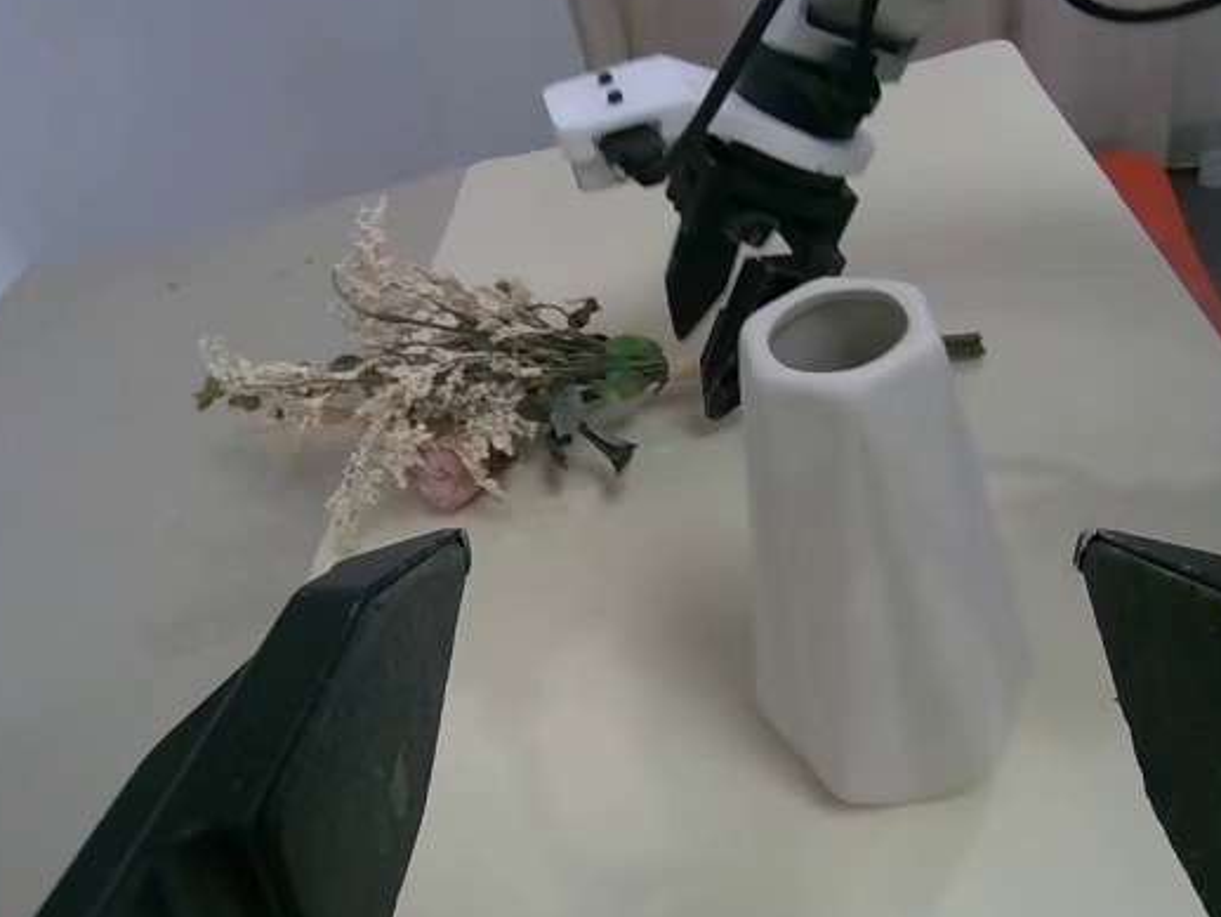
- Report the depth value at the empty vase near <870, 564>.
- 23.2 cm
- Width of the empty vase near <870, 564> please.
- 6.7 cm
